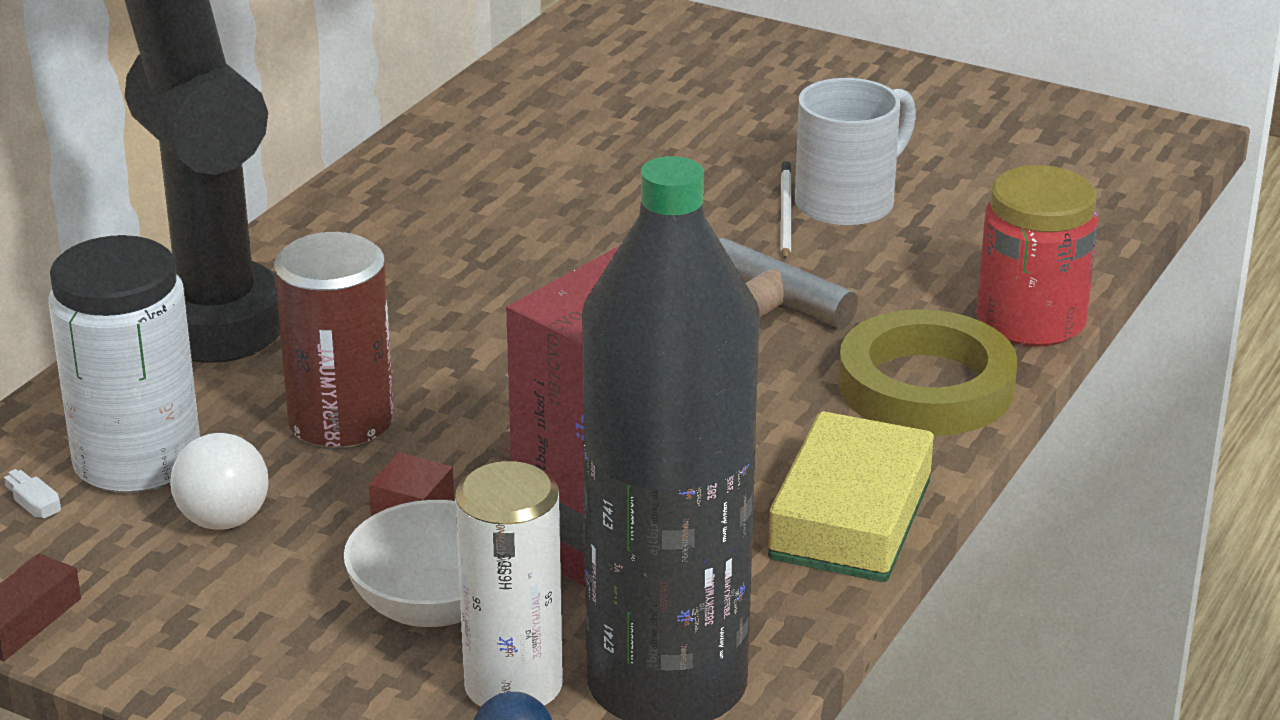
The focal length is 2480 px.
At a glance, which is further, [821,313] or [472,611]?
[821,313]

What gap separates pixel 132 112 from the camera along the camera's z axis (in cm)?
157.6

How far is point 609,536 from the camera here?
1.264 m

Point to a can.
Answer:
(335, 339)

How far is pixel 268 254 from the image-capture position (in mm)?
1741

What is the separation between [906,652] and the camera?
2.339 m

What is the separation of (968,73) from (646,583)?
2.758 ft

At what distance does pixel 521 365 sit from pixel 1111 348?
829 mm

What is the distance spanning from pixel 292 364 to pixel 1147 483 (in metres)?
0.888

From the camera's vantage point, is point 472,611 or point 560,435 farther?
point 560,435

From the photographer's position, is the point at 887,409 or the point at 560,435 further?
the point at 887,409

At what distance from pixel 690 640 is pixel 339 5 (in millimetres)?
897

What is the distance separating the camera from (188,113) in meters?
1.523

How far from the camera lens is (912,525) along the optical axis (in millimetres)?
1471

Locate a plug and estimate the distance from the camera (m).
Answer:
(33, 494), 1.477 m

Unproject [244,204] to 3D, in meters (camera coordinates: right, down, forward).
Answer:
(-0.255, -0.100, 1.602)

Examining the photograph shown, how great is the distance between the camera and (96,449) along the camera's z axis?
1.477m

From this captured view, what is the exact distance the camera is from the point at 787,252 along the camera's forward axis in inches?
68.28

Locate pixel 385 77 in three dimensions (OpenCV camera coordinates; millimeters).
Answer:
(-217, -241, 2115)
